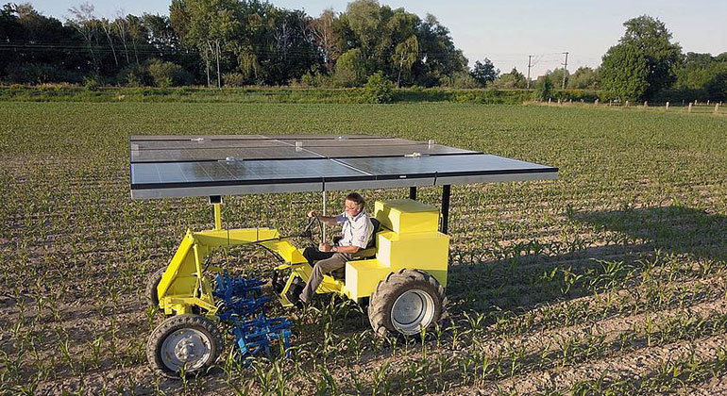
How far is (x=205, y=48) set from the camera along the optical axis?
6656 centimetres

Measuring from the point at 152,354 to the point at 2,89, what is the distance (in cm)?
4862

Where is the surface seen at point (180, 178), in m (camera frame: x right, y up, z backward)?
(-1.55, 0.16, -4.42)

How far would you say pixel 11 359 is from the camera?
16.6ft

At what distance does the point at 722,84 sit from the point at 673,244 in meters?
72.5

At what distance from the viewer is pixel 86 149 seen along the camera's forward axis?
1834 centimetres

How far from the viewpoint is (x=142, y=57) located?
2618 inches

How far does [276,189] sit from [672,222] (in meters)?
8.95

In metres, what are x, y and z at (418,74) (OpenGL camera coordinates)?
(8.27, 18.45, -78.12)

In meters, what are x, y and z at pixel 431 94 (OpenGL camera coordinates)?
(7.56, 11.42, -57.66)

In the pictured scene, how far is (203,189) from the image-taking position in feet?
14.1

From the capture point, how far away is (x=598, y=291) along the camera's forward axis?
6996mm

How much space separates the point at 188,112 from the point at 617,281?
108 ft

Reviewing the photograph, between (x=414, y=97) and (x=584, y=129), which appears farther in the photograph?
(x=414, y=97)

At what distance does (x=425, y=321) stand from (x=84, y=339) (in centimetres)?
356

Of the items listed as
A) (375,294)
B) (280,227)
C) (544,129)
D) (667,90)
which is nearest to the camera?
(375,294)

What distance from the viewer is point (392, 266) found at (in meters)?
5.49

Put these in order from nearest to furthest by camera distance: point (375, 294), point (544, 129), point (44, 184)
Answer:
point (375, 294) < point (44, 184) < point (544, 129)

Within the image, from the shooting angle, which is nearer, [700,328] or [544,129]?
[700,328]

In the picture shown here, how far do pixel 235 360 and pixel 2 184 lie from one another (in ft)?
34.7

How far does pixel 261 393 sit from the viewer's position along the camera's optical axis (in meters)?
4.58

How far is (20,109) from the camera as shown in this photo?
33.2 meters
